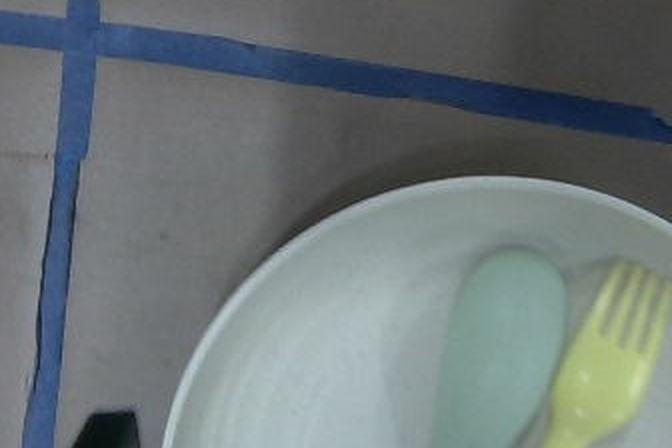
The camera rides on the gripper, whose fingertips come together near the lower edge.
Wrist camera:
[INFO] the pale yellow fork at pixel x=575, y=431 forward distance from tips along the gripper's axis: 111mm
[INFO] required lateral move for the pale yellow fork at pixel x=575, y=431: right
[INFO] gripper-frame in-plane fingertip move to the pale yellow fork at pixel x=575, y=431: 52mm to the right and 51mm down
